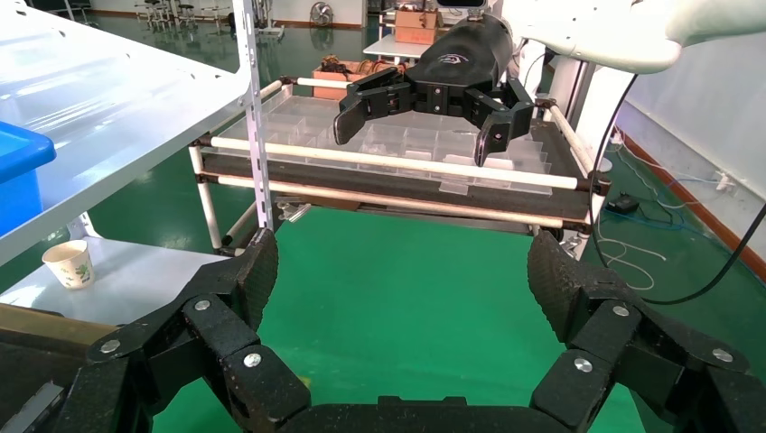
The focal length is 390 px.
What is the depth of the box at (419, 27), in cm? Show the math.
Actual size ≈ 44.6 cm
Edges: (395, 27), (437, 28)
Size in pixels = √((437 - 395)² + (28 - 27)²) = 42 px
Depth = focal length · actual size / size in pixels = 390 · 44.6 / 42 = 414.1 cm
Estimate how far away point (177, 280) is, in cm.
83.5
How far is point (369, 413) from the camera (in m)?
0.072
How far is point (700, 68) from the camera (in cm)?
254.3
